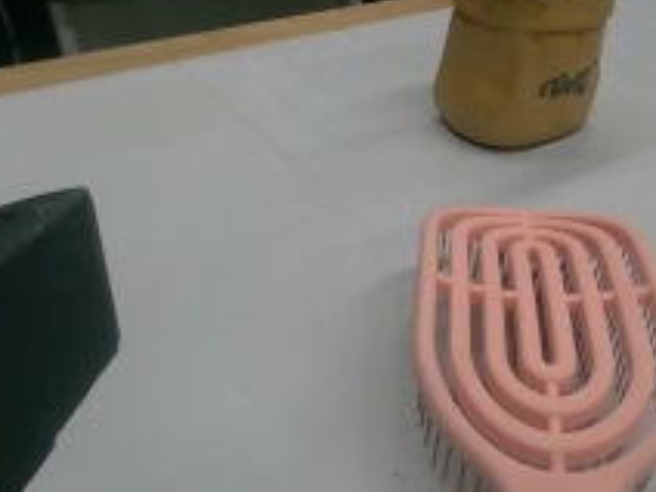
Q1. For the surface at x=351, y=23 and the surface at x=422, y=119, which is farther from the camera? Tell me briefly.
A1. Farther: the surface at x=351, y=23

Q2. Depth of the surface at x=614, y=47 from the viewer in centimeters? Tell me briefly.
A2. I'd estimate 44.8 centimeters.

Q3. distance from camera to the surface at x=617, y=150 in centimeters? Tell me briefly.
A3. The surface at x=617, y=150 sits about 32.7 centimeters away.

